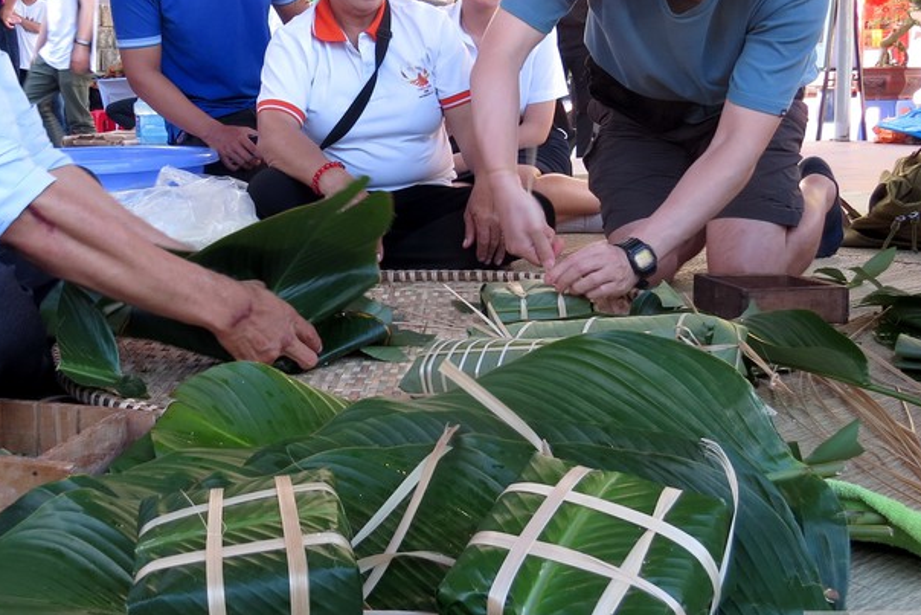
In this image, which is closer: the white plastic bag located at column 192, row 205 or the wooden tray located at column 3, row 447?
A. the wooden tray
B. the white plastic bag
A. the wooden tray
